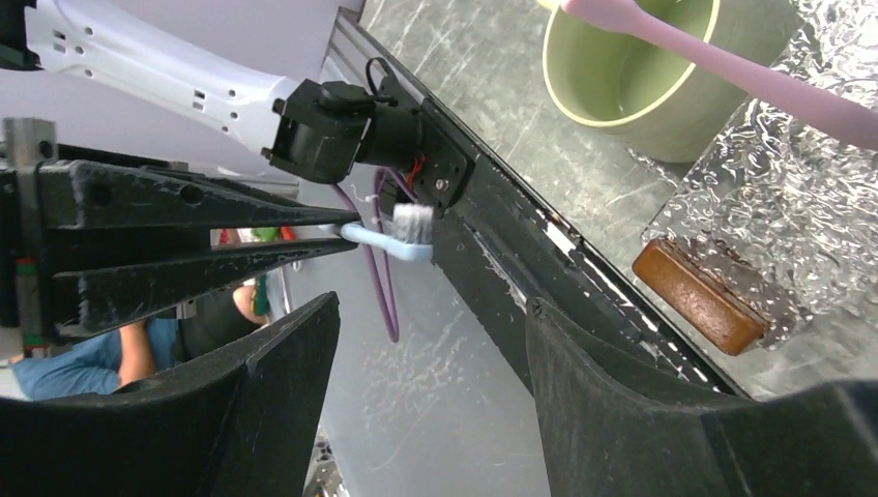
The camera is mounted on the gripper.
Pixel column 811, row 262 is 6.6 cm above the table.
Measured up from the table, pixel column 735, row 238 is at 6.6 cm.
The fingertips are 19.5 cm off the table.
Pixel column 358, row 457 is 0.0 cm above the table.
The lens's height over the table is 28.5 cm.
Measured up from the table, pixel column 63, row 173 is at 29.1 cm.
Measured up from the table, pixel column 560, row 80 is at 8.3 cm.
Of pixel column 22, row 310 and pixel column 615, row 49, pixel column 22, row 310 is higher.
